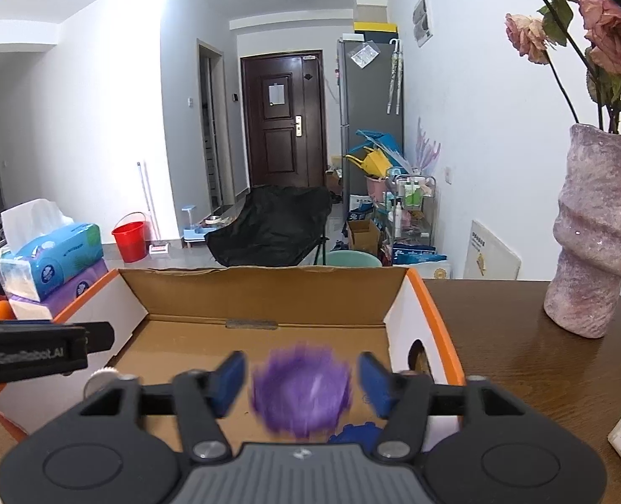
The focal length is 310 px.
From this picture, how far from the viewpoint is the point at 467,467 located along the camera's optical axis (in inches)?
1.69

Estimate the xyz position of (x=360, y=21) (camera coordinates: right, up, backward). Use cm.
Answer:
(58.2, 267.6, -283.2)

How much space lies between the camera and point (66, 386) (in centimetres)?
19.7

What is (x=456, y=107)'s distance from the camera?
1.33 m

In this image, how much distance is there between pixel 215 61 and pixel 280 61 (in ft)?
3.30

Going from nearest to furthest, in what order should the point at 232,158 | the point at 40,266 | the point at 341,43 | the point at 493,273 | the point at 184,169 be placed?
the point at 40,266
the point at 493,273
the point at 341,43
the point at 184,169
the point at 232,158

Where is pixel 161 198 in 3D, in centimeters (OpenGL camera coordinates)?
(-129.8, 49.9, -250.4)

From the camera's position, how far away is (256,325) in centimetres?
32.5

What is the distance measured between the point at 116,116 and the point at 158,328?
2.77 metres

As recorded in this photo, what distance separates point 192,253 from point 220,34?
2.96m

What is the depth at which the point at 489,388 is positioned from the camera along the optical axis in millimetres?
75

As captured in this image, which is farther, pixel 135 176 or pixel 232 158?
pixel 232 158

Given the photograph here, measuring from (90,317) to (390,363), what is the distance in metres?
0.30

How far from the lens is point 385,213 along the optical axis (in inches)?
82.82

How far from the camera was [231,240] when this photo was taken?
151.1 centimetres

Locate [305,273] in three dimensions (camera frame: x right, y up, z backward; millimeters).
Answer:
(-5, -20, -301)

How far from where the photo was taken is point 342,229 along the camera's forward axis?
2745 millimetres

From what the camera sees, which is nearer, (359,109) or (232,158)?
(359,109)

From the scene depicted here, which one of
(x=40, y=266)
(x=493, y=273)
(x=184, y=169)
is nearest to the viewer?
(x=40, y=266)

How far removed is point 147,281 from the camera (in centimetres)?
32.1

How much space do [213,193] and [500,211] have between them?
314.1 cm

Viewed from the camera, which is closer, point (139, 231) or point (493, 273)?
point (493, 273)

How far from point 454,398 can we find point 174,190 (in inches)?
111.56
